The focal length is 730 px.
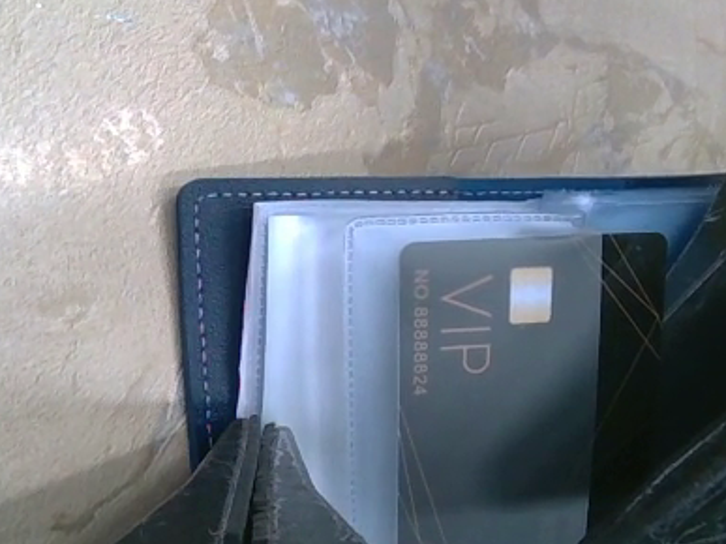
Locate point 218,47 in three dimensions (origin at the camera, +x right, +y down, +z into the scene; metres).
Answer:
(-0.030, -0.045, 0.150)

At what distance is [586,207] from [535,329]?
29 millimetres

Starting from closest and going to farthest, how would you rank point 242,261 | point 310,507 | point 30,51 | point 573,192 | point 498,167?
point 310,507, point 30,51, point 242,261, point 573,192, point 498,167

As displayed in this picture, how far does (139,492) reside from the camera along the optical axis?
134mm

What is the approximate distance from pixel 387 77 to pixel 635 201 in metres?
0.065

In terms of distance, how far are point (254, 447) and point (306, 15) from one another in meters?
0.097

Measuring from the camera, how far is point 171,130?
141mm

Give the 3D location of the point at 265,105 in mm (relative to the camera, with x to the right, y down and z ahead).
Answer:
(-21, -35, 157)

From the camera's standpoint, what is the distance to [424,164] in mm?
193

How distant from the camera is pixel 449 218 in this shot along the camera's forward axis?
154 mm

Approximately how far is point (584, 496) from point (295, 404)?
0.206 ft

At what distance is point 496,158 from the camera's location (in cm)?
21.5

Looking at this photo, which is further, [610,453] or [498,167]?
[498,167]

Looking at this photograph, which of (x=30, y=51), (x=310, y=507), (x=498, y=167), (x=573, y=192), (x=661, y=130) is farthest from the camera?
(x=661, y=130)

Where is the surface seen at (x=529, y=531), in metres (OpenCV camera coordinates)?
(0.035, 0.054, 0.152)

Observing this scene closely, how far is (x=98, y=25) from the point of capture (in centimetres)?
13.1

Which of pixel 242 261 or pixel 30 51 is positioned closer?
pixel 30 51

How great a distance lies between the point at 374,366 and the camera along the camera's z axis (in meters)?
0.150

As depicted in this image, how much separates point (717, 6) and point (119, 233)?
291mm

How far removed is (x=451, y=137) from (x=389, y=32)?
0.033m

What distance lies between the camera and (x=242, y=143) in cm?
15.3

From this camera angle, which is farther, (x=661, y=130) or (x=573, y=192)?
(x=661, y=130)

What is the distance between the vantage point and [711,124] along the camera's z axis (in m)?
0.320
